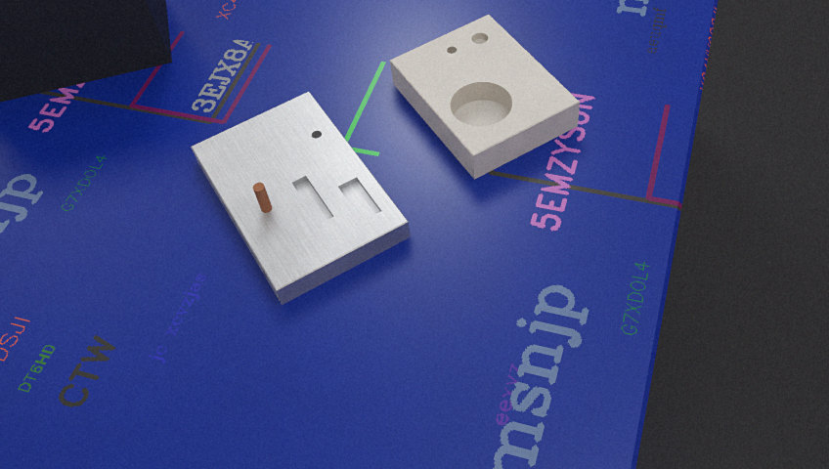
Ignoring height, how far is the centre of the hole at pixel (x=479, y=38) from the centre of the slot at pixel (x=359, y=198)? about 11.9 cm
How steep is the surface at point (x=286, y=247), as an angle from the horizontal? about 0°
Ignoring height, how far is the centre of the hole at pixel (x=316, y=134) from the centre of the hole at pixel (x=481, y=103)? about 8.5 cm
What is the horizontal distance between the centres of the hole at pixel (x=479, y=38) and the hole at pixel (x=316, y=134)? about 10.3 cm
